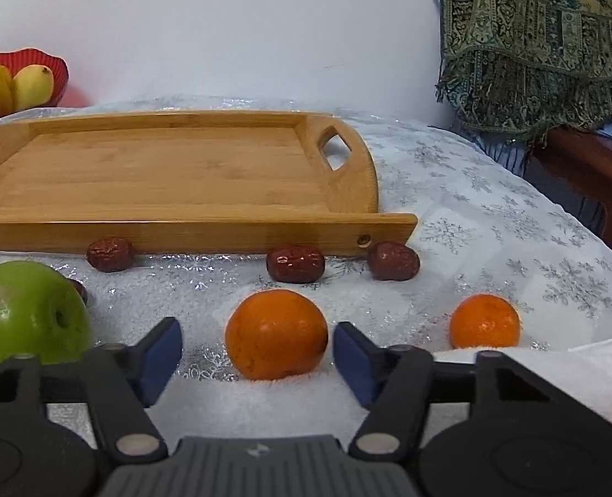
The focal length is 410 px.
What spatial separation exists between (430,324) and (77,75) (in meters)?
0.796

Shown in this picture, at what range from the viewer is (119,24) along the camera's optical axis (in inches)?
25.17

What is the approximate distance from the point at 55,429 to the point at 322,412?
0.354ft

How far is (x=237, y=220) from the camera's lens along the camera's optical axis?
0.721ft

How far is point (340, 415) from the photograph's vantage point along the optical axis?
14.4 cm

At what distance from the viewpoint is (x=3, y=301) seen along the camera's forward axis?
0.125m

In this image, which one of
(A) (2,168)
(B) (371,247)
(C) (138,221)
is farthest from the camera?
(A) (2,168)

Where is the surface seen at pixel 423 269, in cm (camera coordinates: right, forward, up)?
(7.2, 24.4, -1.3)

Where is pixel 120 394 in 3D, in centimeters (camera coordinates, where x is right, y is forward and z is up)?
(-3.5, 7.1, -2.9)

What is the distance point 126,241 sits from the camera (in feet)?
0.690

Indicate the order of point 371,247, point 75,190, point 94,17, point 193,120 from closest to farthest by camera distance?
point 371,247, point 75,190, point 193,120, point 94,17

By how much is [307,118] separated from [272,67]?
1.168ft

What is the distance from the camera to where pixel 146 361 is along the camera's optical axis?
92mm

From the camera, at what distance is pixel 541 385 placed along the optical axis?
75 millimetres

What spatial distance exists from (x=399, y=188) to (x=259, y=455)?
31.6cm

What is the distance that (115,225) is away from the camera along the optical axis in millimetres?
209

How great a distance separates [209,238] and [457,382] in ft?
0.546

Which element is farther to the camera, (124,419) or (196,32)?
(196,32)

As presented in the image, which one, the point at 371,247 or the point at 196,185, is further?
the point at 196,185

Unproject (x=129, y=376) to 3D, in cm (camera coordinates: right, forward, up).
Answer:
(-3.9, 8.3, -2.9)

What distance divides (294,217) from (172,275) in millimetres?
74

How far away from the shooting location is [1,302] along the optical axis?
124mm

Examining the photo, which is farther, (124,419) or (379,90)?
(379,90)
